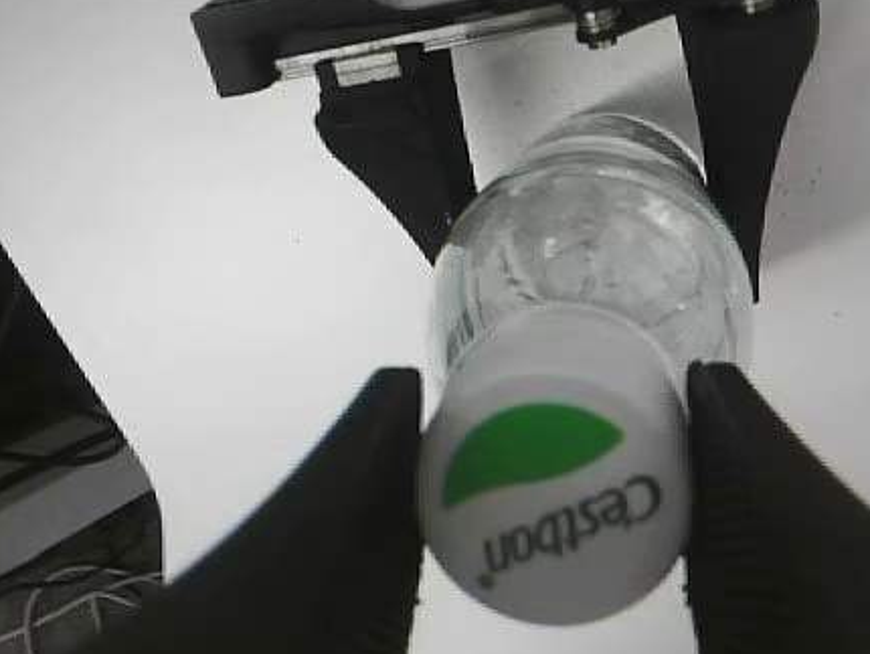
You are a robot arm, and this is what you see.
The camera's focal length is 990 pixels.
What is the depth value of the white cap at (553, 491)? -> Approximately 10.0 cm.
